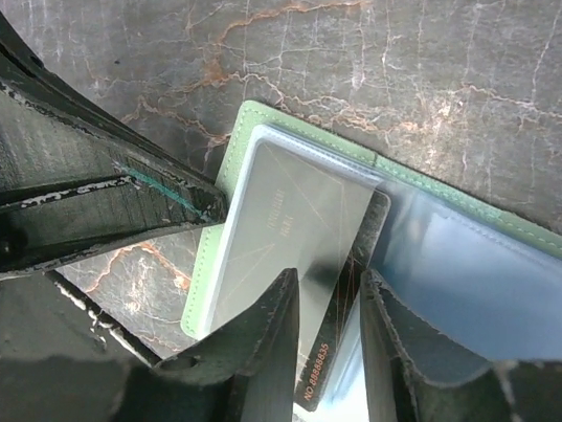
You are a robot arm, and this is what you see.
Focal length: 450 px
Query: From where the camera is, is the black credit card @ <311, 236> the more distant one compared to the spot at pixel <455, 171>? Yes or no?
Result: yes
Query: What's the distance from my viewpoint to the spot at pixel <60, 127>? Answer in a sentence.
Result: The spot at pixel <60, 127> is at a depth of 15 cm.
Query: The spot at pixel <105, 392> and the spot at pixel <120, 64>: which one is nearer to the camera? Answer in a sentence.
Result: Comparing the spot at pixel <105, 392> with the spot at pixel <120, 64>, the nearer to the camera is the spot at pixel <105, 392>.
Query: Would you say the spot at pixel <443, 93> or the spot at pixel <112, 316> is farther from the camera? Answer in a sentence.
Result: Comparing the spot at pixel <443, 93> with the spot at pixel <112, 316>, the object at greater depth is the spot at pixel <112, 316>.
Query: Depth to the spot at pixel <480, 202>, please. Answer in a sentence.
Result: From where the picture was taken, the spot at pixel <480, 202> is about 13 cm away.
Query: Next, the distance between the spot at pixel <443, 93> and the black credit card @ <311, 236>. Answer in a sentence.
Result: distance from the spot at pixel <443, 93> to the black credit card @ <311, 236> is roughly 6 cm
